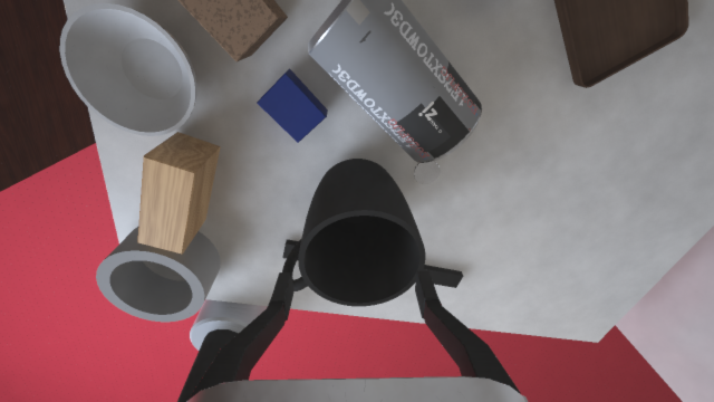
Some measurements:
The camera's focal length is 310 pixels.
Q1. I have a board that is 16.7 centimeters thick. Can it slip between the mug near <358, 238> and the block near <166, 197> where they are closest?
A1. No

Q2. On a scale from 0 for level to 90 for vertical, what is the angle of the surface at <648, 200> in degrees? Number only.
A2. 0

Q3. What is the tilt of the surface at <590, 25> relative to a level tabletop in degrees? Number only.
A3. 0

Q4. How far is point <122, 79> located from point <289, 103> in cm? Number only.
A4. 13.4

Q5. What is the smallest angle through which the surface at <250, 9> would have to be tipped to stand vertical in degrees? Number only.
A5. 90

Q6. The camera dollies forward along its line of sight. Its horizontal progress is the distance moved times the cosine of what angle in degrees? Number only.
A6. 59

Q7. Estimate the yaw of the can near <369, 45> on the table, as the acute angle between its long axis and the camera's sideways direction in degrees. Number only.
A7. 45

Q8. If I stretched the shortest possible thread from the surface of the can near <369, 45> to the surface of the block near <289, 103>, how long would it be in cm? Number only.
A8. 2.5

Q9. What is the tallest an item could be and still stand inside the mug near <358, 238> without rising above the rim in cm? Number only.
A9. 10.0

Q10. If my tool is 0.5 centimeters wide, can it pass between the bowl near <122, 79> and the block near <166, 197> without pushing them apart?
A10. Yes

